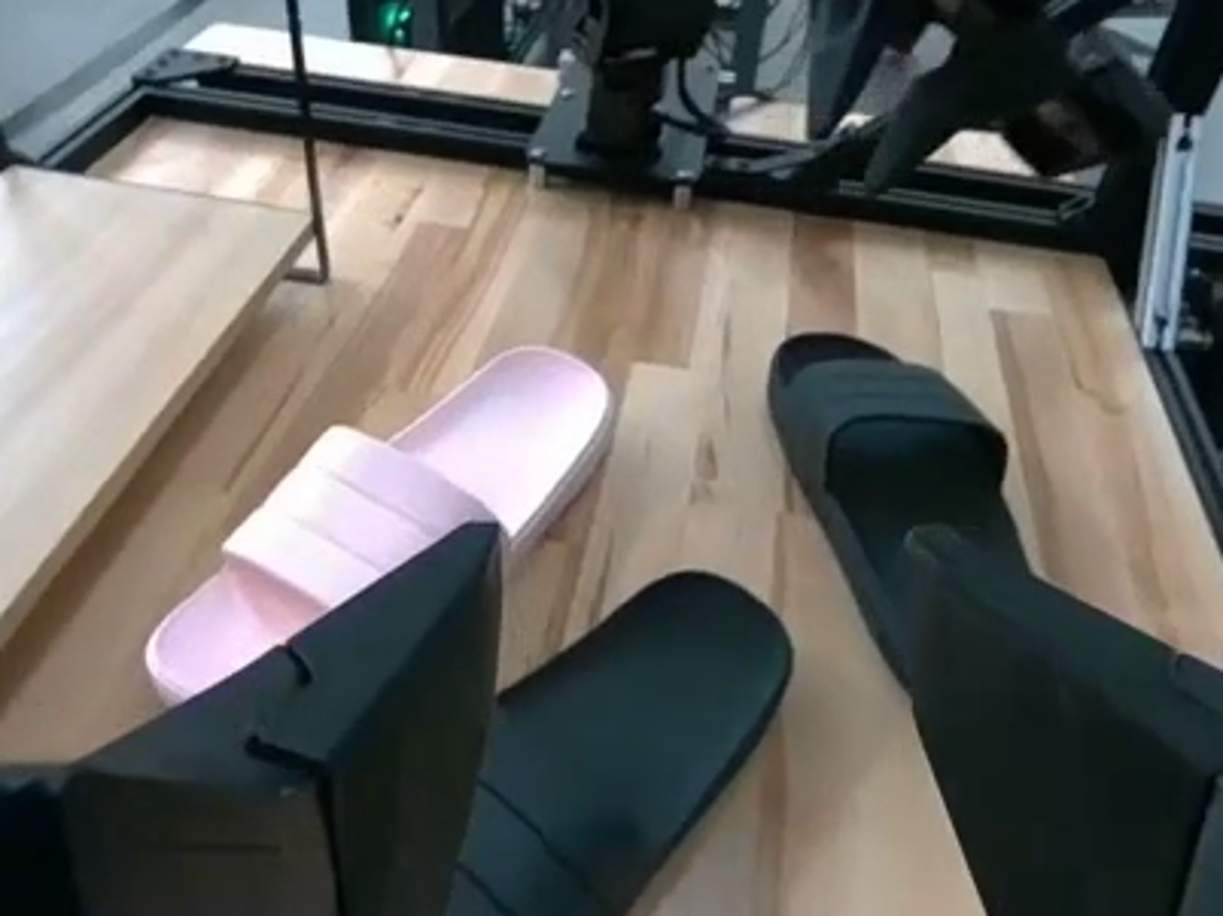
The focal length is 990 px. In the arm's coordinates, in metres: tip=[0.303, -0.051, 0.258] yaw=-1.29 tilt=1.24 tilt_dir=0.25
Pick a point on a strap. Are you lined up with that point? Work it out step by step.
Strap: at (366, 503)
Spot straight below the gripper: below the image
Offset right in the image ≈ -0.102 m
Offset up in the image ≈ 0.215 m
Image right, in the arm's axes = (cos(yaw), sin(yaw)) = (cos(-1.29), sin(-1.29)) = (0.277, -0.961)
Image up, in the arm's axes = (-sin(yaw), cos(yaw)) = (0.961, 0.277)
Move = offset right × image right + offset up × image up = -0.102 × (0.277, -0.961) + 0.215 × (0.961, 0.277) = (0.178, 0.158) m
Target = tip + move = (0.303, -0.051) + (0.178, 0.158) = (0.481, 0.107) m
Length of the move = √(0.178² + 0.158²) = 0.238 m
Lined up (within 0.02 m)? 0.238 ≥ 0.02, so no
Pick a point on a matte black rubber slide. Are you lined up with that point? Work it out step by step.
Matte black rubber slide: at (625, 741)
Spot straight below the gripper: below the image
Offset right in the image ≈ 0.007 m
Offset up in the image ≈ 0.134 m
Image right, in the arm's axes = (cos(yaw), sin(yaw)) = (cos(-1.29), sin(-1.29)) = (0.277, -0.961)
Image up, in the arm's axes = (-sin(yaw), cos(yaw)) = (0.961, 0.277)
Move = offset right × image right + offset up × image up = 0.007 × (0.277, -0.961) + 0.134 × (0.961, 0.277) = (0.131, 0.030) m
Target = tip + move = (0.303, -0.051) + (0.131, 0.030) = (0.434, -0.021) m
Length of the move = √(0.131² + 0.030²) = 0.134 m
Lined up (within 0.02 m)? 0.134 ≥ 0.02, so no
